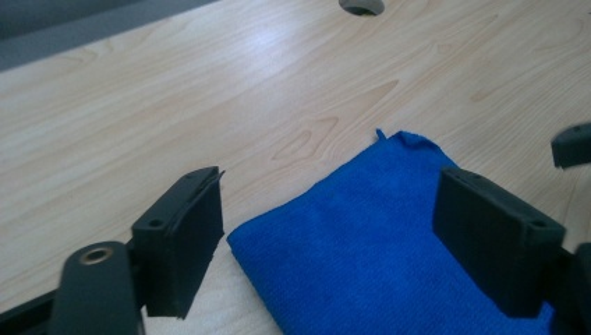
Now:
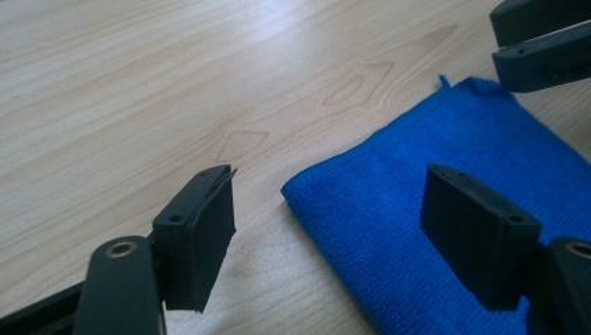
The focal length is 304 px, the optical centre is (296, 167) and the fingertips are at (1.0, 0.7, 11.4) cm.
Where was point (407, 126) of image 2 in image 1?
[344, 176]
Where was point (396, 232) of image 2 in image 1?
[324, 274]
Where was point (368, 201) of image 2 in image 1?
[301, 248]
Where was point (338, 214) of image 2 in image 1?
[271, 261]
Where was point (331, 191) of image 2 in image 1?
[266, 241]
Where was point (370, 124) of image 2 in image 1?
[313, 176]
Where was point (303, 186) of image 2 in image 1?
[243, 236]
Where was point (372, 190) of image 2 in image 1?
[307, 237]
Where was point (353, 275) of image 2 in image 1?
[281, 316]
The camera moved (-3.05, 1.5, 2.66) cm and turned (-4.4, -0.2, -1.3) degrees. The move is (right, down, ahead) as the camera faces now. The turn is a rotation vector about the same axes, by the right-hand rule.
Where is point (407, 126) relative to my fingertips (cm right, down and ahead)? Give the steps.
Match in image 1: (344, 176)
Lens distortion: small
Corrected for the turn = (344, 176) rotated by (4.4, 0.2, 1.3) degrees = (345, 154)
Disparity in x = 345 - 407 = -62 px
Pixels from centre = 345 - 296 = 49 px
Depth = (focal length * move right - pixels from centre * move ahead) / disparity = (304 * (-3.05) - 49 * 2.66) / (-62) = (-927.2 - 130.34) / (-62) = -1057.54 / (-62) = 17.1 cm
Right of the camera = (x - centre x) * depth / focal length = (407 - 296) * 17.1 / 304 = 6.2 cm
Down from the camera = (y - centre y) * depth / focal length = (126 - 167) * 17.1 / 304 = -2.3 cm
From the fingertips = (right, down, depth) - fingertips = (6.2, -2.3, 17.1) - (1.0, 0.7, 11.4) = (5.2, -3.0, 5.7) cm
Between the fingers? no
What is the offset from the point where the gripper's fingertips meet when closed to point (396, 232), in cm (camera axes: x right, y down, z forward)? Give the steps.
Match in image 1: (324, 274)
Lens distortion: small
Corrected for the turn = (324, 274) rotated by (4.4, 0.2, 1.3) degrees = (322, 249)
Disparity in x = 322 - 396 = -74 px
Pixels from centre = 322 - 296 = 26 px
Depth = (focal length * move right - pixels from centre * move ahead) / disparity = (304 * (-3.05) - 26 * 2.66) / (-74) = (-927.2 - 69.16) / (-74) = -996.36 / (-74) = 13.5 cm
Right of the camera = (x - centre x) * depth / focal length = (396 - 296) * 13.5 / 304 = 4.4 cm
Down from the camera = (y - centre y) * depth / focal length = (232 - 167) * 13.5 / 304 = 2.9 cm
From the fingertips = (right, down, depth) - fingertips = (4.4, 2.9, 13.5) - (1.0, 0.7, 11.4) = (3.4, 2.2, 2.1) cm
Between the fingers? no
